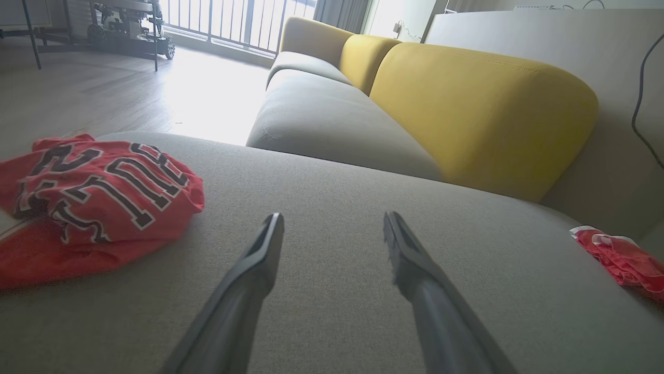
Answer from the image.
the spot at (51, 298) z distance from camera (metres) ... 0.167
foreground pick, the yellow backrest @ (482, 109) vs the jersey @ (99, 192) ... jersey
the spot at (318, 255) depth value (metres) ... 0.262
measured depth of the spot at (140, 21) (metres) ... 1.847
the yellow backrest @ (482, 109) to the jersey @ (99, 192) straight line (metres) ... 0.797
